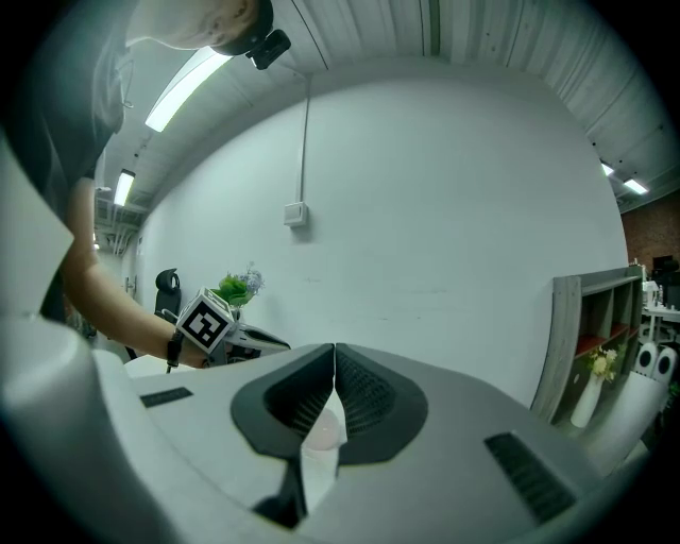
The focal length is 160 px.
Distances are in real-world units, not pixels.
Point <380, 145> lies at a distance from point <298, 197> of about 41.6 cm.
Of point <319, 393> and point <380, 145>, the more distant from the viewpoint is point <380, 145>.
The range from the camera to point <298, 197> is 64.5 cm.
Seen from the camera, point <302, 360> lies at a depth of 8.0 cm.
